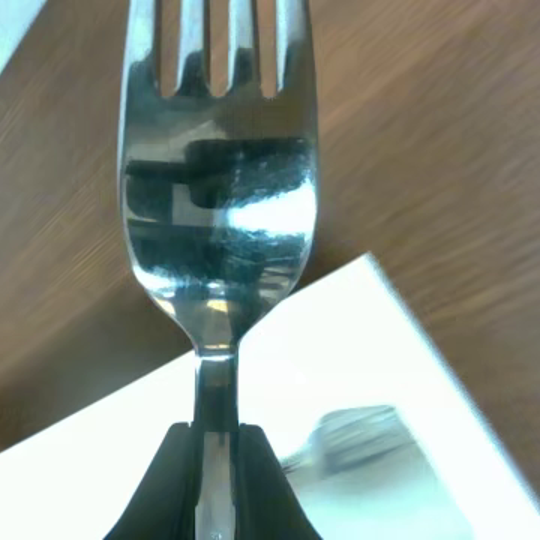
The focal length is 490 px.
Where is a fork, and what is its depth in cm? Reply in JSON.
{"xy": [218, 152], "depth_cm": 7.4}
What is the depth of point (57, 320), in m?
0.342
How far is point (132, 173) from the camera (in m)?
0.079
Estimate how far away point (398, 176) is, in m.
0.201
